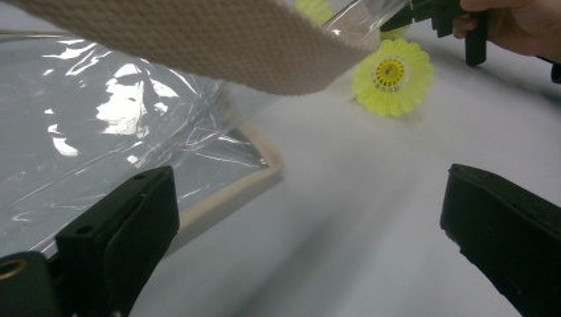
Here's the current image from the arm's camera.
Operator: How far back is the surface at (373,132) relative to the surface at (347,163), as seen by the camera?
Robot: Relative to the camera, the surface at (373,132) is deeper than the surface at (347,163) by 0.032m.
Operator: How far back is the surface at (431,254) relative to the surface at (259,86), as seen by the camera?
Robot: Relative to the camera, the surface at (431,254) is deeper than the surface at (259,86) by 0.091m.
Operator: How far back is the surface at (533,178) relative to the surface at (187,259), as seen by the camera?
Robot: Relative to the camera, the surface at (533,178) is deeper than the surface at (187,259) by 0.103m.
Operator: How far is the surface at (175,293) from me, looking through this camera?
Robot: By my estimate, the surface at (175,293) is 0.127m from the camera.
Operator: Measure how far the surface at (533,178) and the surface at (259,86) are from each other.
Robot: As the crow flies, the surface at (533,178) to the surface at (259,86) is 0.276m.
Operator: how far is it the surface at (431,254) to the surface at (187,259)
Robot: The actual distance between the surface at (431,254) and the surface at (187,259) is close to 0.138m.
